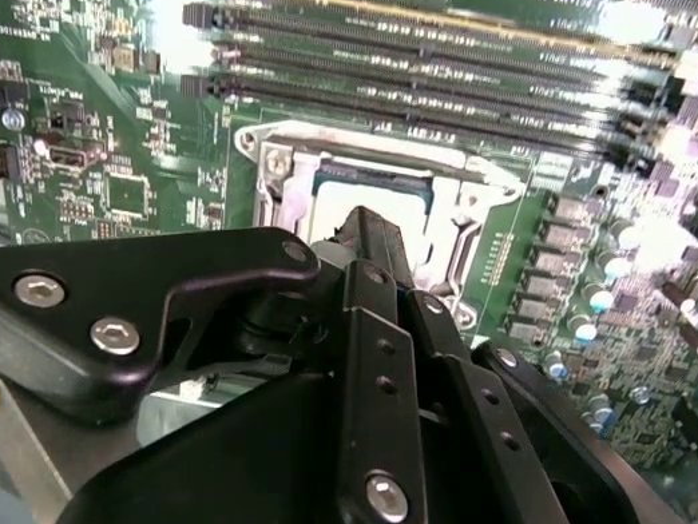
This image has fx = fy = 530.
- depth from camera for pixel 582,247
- 20.0 centimetres
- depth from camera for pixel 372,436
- 6.9 centimetres
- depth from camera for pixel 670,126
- 16.4 centimetres
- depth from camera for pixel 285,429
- 7.4 centimetres
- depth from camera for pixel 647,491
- 9.4 centimetres
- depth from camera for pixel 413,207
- 19.0 centimetres
